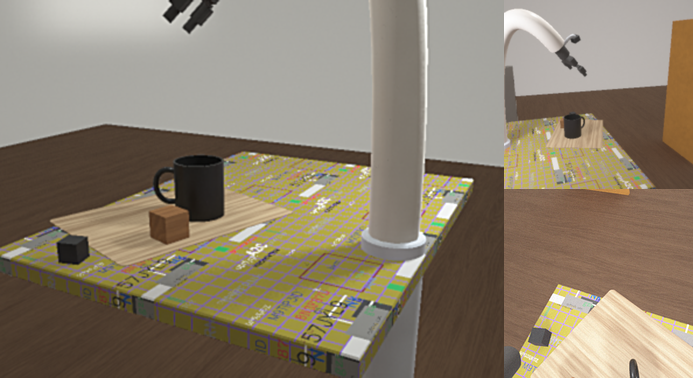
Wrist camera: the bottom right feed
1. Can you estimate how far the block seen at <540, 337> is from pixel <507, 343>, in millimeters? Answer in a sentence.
The estimated distance from the block seen at <540, 337> to pixel <507, 343> is 1257 mm.
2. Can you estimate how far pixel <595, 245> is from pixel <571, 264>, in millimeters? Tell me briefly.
The estimated distance from pixel <595, 245> to pixel <571, 264> is 247 mm.
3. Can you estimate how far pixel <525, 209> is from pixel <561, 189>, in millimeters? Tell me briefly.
The estimated distance from pixel <525, 209> to pixel <561, 189> is 399 mm.
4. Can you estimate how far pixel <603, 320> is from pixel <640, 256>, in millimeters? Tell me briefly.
The estimated distance from pixel <603, 320> to pixel <640, 256> is 1243 mm.
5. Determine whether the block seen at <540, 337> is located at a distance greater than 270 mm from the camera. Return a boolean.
True
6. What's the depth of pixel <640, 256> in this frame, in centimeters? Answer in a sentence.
From where the picture was taken, pixel <640, 256> is about 164.8 cm away.
